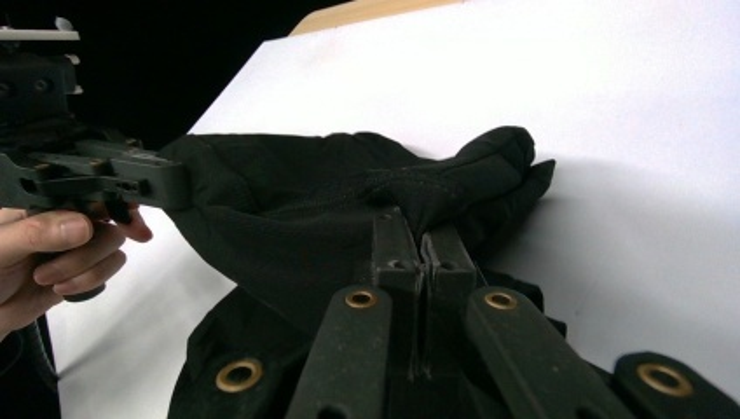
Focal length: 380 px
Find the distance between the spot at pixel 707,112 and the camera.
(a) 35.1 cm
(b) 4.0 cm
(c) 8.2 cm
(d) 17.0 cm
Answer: d
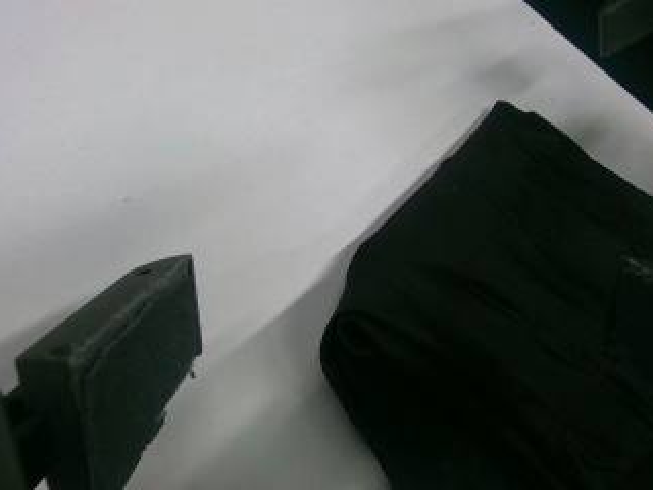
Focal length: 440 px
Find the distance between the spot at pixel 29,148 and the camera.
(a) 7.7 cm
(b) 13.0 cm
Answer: b
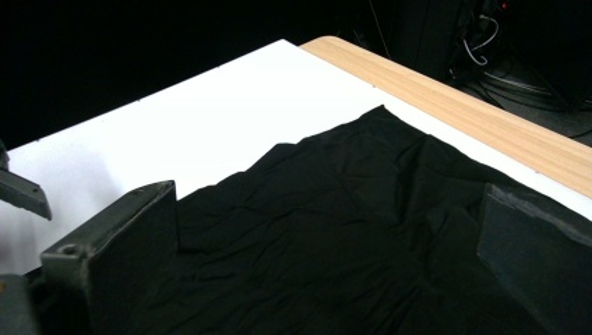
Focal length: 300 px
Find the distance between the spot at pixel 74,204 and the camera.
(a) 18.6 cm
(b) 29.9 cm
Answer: b
